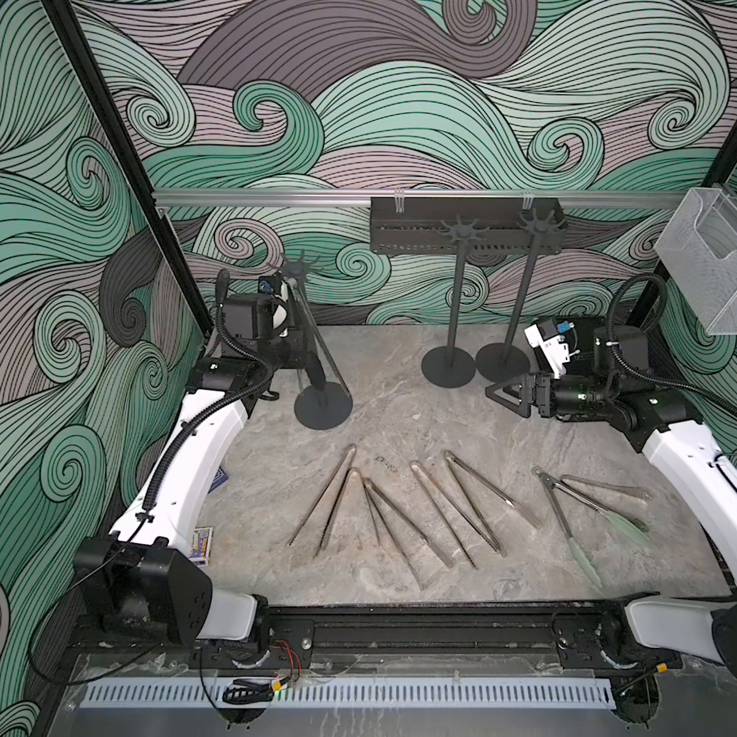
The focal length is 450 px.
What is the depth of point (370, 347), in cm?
119.7
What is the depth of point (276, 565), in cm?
83.8
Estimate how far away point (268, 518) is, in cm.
89.4
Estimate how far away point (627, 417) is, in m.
0.55
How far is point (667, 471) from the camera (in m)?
0.52
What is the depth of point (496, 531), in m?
0.88
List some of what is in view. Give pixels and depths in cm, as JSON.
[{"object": "green tipped metal tongs", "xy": [626, 529], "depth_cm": 86.4}, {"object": "centre steel tongs", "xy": [388, 517], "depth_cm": 89.6}, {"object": "clear tipped metal tongs", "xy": [598, 485], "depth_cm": 93.9}, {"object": "black base rail", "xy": [555, 637], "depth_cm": 75.1}, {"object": "right steel tongs", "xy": [419, 482], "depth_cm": 94.2}]
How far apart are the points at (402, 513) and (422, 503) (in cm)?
4.8
